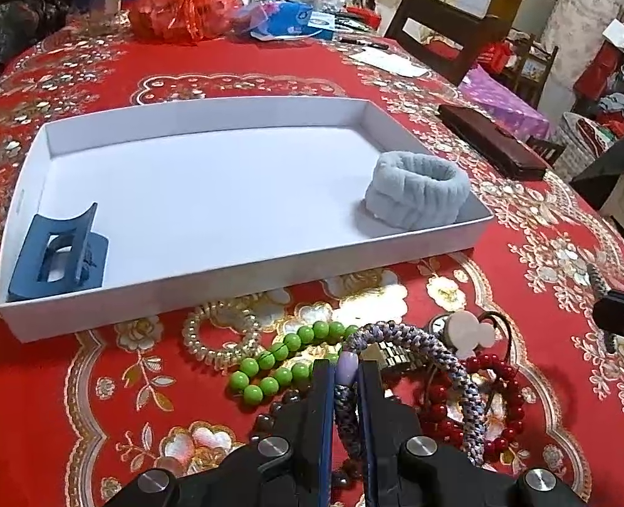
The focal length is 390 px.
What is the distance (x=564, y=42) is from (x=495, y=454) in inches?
151.67

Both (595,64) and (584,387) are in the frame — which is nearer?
(584,387)

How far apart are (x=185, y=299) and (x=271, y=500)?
0.151 m

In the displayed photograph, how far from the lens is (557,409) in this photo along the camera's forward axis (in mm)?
198

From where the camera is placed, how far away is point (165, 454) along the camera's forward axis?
149 mm

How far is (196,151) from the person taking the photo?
1.058 ft

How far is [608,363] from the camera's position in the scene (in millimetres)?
234

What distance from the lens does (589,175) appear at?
1.129 m

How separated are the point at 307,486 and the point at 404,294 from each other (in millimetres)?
192

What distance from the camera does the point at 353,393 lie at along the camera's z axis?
0.365 ft

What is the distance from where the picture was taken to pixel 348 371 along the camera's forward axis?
116 mm

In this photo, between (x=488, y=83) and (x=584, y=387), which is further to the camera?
(x=488, y=83)

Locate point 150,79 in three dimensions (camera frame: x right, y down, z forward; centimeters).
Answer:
(-21.6, -23.3, 44.5)

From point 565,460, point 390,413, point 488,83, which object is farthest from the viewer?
point 488,83

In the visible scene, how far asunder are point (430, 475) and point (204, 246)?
0.671 feet

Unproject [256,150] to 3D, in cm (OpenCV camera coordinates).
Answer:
(-5.0, -9.3, 33.8)

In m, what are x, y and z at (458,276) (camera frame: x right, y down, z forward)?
(0.109, 0.016, 0.272)

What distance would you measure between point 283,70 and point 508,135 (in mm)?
340

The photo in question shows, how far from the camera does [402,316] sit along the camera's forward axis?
23.4 cm

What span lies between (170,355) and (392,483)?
14.9 centimetres

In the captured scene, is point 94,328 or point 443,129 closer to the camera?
point 94,328

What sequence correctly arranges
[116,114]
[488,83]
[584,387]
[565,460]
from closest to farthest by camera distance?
1. [565,460]
2. [584,387]
3. [116,114]
4. [488,83]

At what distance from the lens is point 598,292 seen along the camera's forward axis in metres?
0.171
